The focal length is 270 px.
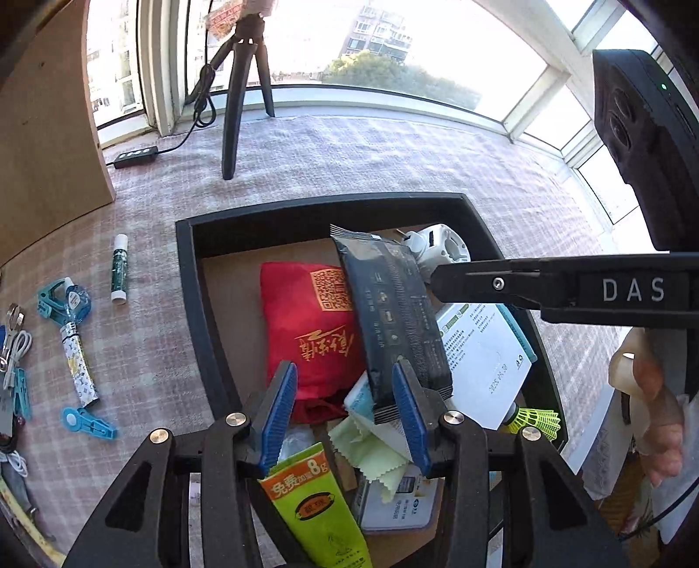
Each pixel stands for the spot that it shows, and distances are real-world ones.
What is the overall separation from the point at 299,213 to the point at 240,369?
133 mm

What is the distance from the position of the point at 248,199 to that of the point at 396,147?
0.829 ft

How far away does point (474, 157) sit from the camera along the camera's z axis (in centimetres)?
45.6

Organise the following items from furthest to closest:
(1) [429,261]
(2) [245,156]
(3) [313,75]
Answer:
(3) [313,75], (2) [245,156], (1) [429,261]

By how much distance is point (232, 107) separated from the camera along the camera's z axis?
20.8cm

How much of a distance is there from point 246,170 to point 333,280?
190 mm

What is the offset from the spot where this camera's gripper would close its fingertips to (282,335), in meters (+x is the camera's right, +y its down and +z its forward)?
(-0.041, -0.010, 0.040)

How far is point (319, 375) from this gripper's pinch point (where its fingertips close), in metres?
0.040

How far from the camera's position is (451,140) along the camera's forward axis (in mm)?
456

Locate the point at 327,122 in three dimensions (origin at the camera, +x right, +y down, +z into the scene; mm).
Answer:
(-30, -269, 355)

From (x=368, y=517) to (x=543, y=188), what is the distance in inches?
31.54

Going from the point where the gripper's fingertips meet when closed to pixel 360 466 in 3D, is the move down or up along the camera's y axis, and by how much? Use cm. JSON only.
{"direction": "down", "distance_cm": 8.6}

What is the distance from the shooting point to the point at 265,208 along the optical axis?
196 millimetres

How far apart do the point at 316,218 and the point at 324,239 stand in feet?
0.108

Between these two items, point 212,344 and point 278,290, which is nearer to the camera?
point 212,344

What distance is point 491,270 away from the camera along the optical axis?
109 millimetres

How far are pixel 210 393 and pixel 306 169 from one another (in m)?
0.269

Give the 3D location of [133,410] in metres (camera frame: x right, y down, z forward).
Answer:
(-0.174, 0.093, 0.154)

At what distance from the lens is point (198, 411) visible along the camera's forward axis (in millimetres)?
174

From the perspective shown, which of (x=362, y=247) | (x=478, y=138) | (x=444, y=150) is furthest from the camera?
(x=478, y=138)

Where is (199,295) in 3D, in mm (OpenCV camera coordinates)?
(-94, -1, 156)

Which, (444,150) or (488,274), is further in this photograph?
(444,150)

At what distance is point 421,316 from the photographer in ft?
0.600

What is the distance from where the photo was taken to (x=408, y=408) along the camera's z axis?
8.6 centimetres

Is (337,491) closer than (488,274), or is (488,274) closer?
(488,274)

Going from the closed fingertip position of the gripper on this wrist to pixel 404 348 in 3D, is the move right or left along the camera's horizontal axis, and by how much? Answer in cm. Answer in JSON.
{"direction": "right", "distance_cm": 3.7}

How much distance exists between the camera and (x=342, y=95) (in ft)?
1.239
